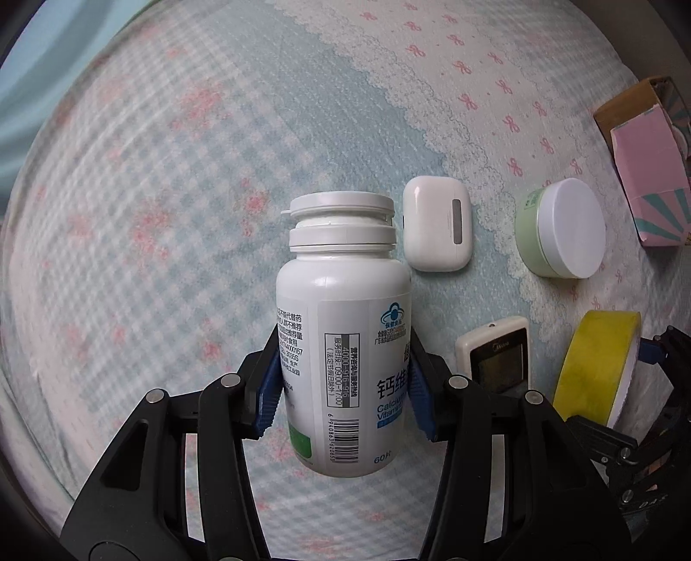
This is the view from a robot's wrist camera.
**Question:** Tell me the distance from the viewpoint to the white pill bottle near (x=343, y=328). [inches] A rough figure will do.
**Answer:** approx. 3 in

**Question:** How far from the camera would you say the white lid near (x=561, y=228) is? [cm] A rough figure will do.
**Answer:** approx. 12 cm

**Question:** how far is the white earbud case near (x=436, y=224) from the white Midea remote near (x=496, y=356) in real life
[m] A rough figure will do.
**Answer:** approx. 0.10 m

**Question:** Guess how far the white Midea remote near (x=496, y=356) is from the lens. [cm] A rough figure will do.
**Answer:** approx. 15 cm

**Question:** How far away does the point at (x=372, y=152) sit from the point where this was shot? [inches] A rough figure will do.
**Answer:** approx. 6 in

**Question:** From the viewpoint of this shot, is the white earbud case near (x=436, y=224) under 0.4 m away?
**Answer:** yes

